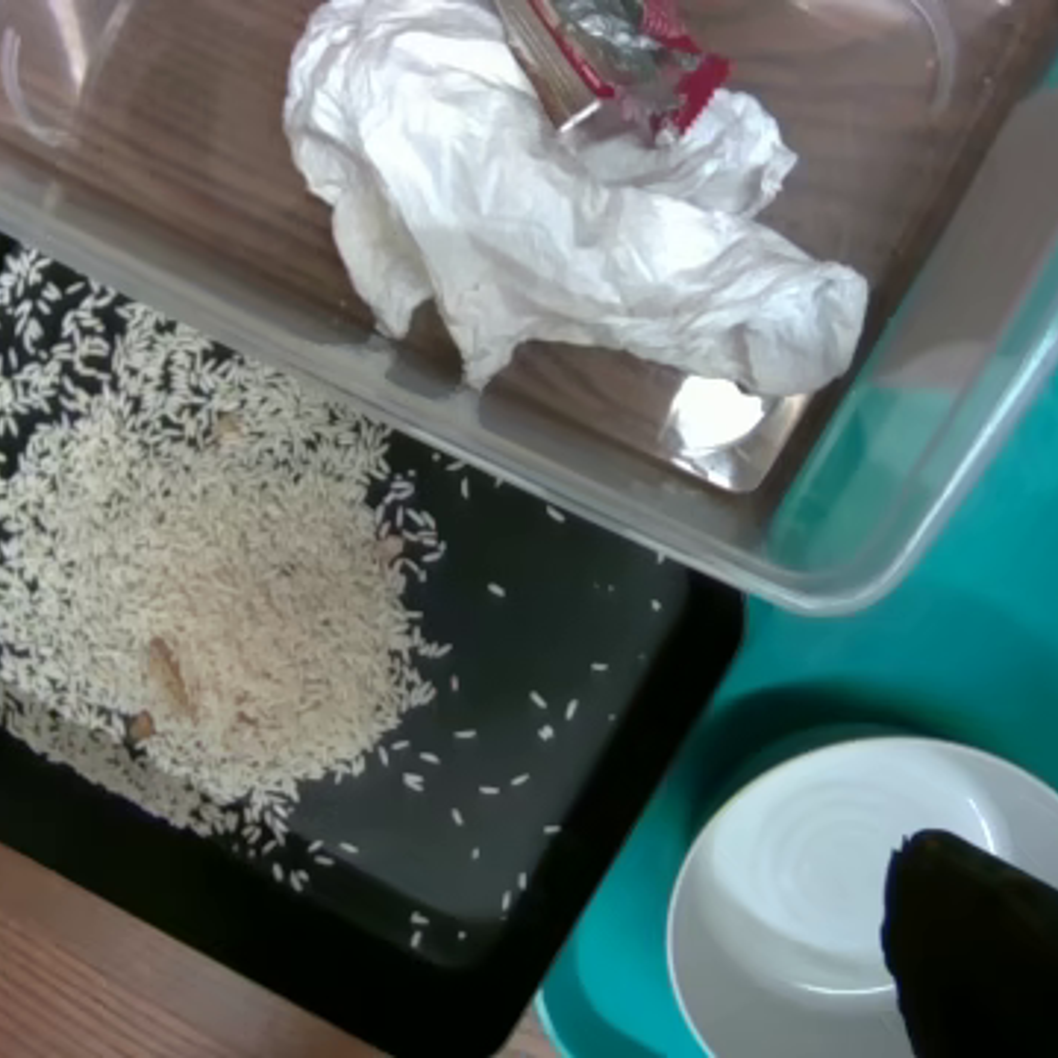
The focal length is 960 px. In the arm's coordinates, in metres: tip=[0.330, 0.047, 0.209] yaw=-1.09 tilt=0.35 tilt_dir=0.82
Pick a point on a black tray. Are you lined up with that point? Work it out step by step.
Black tray: at (624, 612)
Spot straight below the gripper: (516, 556)
Gap right in the picture ≈ 0.035 m
Gap up in the picture ≈ -0.017 m
Picture right, in the arm's axes = (cos(yaw), sin(yaw)) = (cos(-1.09), sin(-1.09)) = (0.462, -0.887)
Picture up, in the arm's axes = (-sin(yaw), cos(yaw)) = (0.887, 0.462)
Move = gap right · picture right + gap up · picture up = 0.035 · (0.462, -0.887) + (-0.017) · (0.887, 0.462) = (0.001, -0.039) m
Target = tip + move = (0.330, 0.047) + (0.001, -0.039) = (0.331, 0.008) m
Distance to move = √(0.001² + (-0.039)²) = 0.039 m
Lined up (within 0.02 m)? 0.039 ≥ 0.02, so no
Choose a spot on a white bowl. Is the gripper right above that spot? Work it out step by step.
White bowl: at (774, 915)
Spot straight below the gripper: (516, 556)
Gap right in the picture ≈ 0.084 m
Gap up in the picture ≈ -0.111 m
Picture right, in the arm's axes = (cos(yaw), sin(yaw)) = (cos(-1.09), sin(-1.09)) = (0.462, -0.887)
Picture up, in the arm's axes = (-sin(yaw), cos(yaw)) = (0.887, 0.462)
Move = gap right · picture right + gap up · picture up = 0.084 · (0.462, -0.887) + (-0.111) · (0.887, 0.462) = (-0.060, -0.126) m
Target = tip + move = (0.330, 0.047) + (-0.060, -0.126) = (0.270, -0.079) m
Distance to move = √((-0.060)² + (-0.126)²) = 0.140 m
Lined up (within 0.02 m)? 0.140 ≥ 0.02, so no
